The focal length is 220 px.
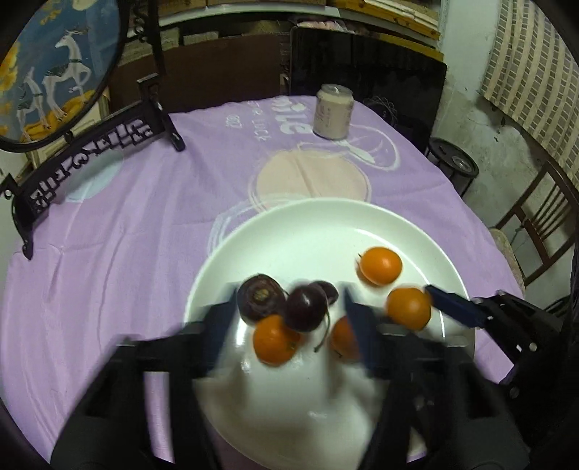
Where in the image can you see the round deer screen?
[54,65]

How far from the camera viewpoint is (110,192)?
270 millimetres

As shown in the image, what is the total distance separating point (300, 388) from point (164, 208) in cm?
25.2

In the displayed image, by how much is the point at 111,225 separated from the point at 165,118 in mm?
208

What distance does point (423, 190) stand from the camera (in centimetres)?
28.7

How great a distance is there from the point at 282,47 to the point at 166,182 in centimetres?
87.8

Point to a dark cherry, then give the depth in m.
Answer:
[307, 307], 0.118 m

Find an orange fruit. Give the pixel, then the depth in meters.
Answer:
(273,340), 0.135 meters

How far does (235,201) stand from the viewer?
0.863ft

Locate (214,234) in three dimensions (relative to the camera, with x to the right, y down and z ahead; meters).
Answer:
(-0.081, 0.005, 0.232)

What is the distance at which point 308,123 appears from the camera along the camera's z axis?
400 millimetres

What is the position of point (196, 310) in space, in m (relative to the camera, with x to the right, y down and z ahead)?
(-0.071, 0.062, 0.152)

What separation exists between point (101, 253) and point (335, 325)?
27.4 centimetres

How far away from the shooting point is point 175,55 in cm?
63.9

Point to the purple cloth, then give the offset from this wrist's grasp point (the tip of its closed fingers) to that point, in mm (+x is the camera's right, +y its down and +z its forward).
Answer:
(144, 203), offset (-196, -71, 124)

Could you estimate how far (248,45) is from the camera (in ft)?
2.301

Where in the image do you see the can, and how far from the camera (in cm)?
(333,111), 32.2 cm

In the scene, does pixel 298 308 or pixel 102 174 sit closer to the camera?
pixel 298 308

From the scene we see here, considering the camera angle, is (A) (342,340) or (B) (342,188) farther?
(B) (342,188)

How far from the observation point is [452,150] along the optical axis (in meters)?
1.022

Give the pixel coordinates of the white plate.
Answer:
[289, 224]

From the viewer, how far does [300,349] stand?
16.2 cm

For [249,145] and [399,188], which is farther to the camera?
[249,145]
